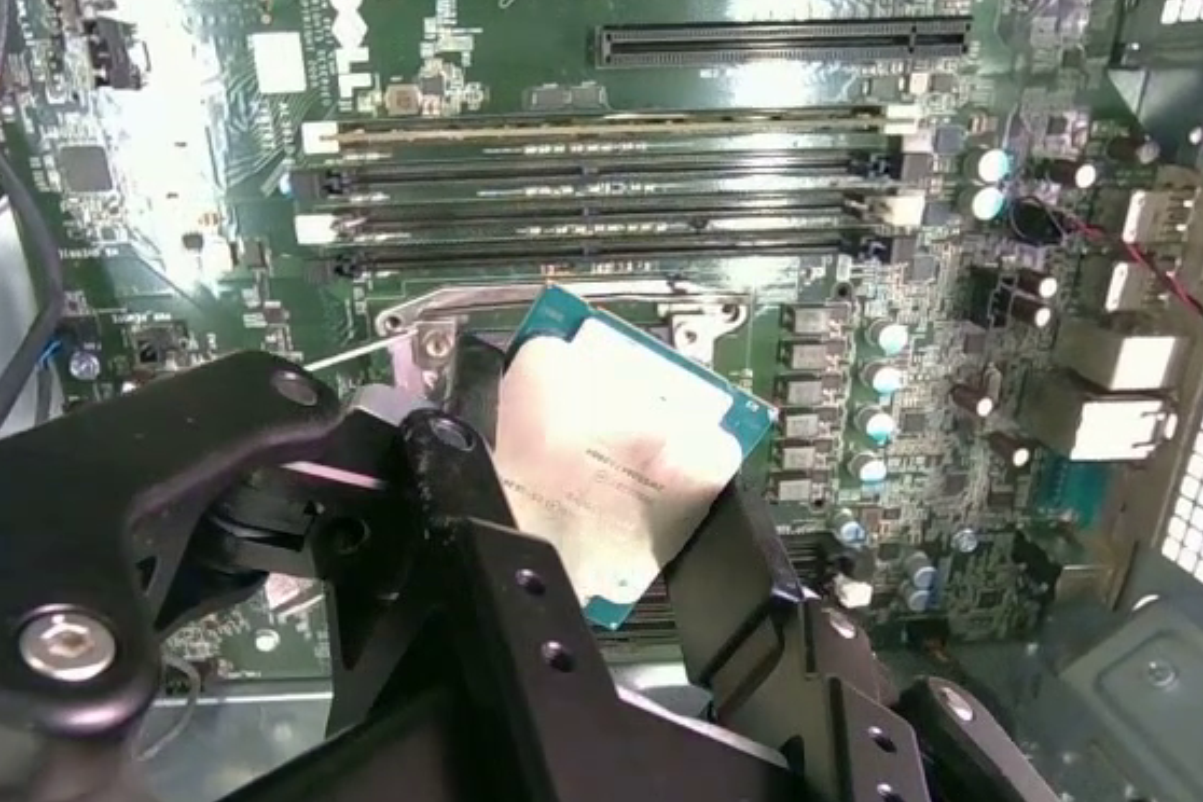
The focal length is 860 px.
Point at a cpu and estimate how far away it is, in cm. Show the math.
Pixel: (624, 466)
Edge pixels: (505, 358), (695, 527)
Size in the image = √((695 - 505)² + (527 - 358)²) = 254 px
Actual size ≈ 4.5 cm
Distance from the camera = focal length × actual size / size in the image = 860 × 4.5 / 254 = 15.2 cm
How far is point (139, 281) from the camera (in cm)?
23.1
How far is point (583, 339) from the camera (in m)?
0.13
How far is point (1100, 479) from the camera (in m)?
0.26
